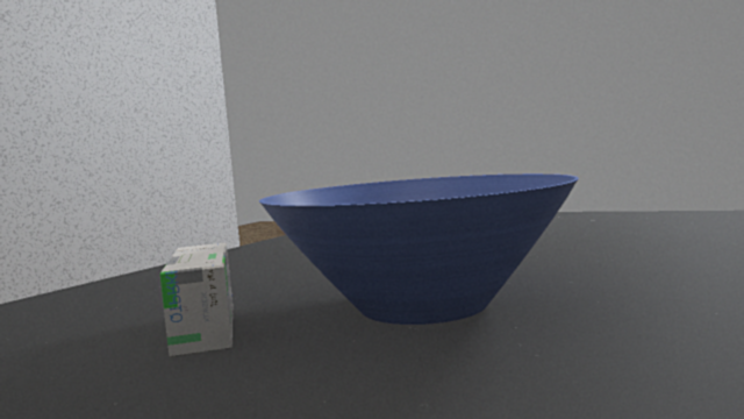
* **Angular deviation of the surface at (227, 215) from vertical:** 0 degrees
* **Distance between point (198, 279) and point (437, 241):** 97 mm
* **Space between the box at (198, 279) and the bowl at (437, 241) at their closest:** 27 mm
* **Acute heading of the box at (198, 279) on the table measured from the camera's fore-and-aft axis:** 12 degrees
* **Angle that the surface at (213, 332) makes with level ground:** 90 degrees
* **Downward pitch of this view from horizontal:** 6 degrees
